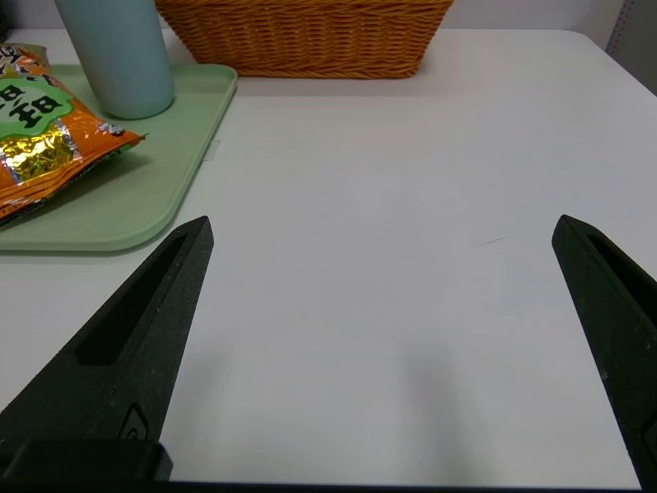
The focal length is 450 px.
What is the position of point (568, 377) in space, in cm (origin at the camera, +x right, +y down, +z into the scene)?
(10.9, 6.0, 19.8)

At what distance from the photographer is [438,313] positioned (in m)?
0.227

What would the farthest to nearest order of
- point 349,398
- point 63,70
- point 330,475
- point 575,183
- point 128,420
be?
point 63,70 → point 575,183 → point 349,398 → point 330,475 → point 128,420

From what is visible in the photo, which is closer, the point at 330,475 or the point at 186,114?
the point at 330,475

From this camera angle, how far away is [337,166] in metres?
0.332

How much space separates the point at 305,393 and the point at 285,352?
2.4cm

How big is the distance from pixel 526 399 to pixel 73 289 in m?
0.238

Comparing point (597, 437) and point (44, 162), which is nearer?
point (597, 437)

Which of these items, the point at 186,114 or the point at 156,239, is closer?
the point at 156,239

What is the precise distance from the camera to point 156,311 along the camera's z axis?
0.085m

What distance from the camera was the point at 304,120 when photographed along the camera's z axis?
0.385m

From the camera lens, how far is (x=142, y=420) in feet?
0.260

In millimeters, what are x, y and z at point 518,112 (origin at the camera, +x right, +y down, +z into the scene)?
(169, -119, 389)

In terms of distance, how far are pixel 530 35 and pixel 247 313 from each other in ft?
1.705

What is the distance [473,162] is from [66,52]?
49.0 cm

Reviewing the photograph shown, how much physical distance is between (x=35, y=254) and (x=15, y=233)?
0.027 metres

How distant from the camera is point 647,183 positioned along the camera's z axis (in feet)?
1.001

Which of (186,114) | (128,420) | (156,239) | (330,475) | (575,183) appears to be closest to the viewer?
(128,420)

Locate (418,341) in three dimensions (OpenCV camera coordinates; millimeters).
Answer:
(44, 46, 215)

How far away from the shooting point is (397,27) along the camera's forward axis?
0.400m

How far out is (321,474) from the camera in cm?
17.2

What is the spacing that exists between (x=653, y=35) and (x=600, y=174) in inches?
19.60

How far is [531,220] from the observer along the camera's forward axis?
11.01 inches
